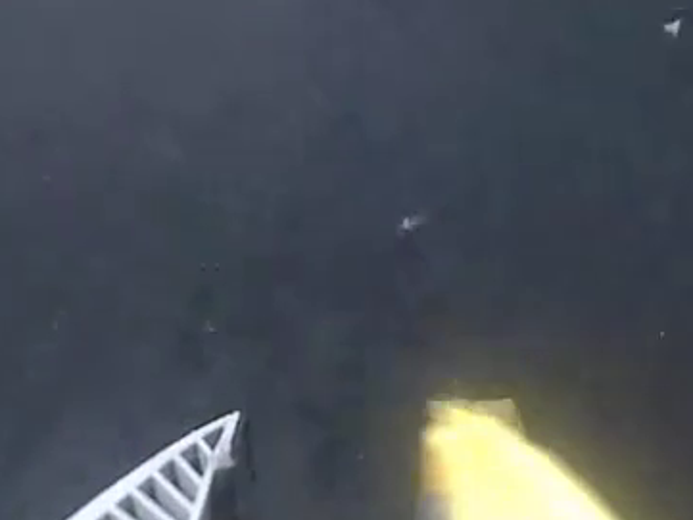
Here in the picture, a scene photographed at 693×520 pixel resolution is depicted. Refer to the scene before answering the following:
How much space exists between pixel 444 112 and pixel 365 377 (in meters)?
0.122

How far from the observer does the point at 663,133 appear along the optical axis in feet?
1.039

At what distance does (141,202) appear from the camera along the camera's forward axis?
0.290 m

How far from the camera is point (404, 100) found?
1.075 feet

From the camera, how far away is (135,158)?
0.305 meters

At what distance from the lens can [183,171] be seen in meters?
0.300

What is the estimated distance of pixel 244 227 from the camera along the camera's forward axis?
0.926 feet

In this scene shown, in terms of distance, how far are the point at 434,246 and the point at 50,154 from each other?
0.138 meters

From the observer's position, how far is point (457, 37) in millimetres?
356

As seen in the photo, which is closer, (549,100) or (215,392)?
(215,392)

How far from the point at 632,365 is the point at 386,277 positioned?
0.076 metres

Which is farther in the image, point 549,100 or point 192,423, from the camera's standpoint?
point 549,100

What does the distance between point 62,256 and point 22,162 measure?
49mm

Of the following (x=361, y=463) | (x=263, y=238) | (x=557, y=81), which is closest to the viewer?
(x=361, y=463)

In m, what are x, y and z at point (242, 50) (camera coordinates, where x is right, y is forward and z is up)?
(-0.041, 0.348, 0.083)

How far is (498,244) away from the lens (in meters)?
0.279

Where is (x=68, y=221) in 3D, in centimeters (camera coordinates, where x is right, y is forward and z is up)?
(-9.0, 28.4, 1.2)

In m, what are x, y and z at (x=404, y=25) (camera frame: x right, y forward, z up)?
(0.024, 0.361, 0.096)

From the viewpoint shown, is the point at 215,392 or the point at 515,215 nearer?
the point at 215,392

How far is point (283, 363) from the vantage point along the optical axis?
246 millimetres

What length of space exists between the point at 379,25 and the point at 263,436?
0.646 feet

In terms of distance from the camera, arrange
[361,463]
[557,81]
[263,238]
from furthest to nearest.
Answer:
[557,81] > [263,238] > [361,463]

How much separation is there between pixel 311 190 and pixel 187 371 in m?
0.081
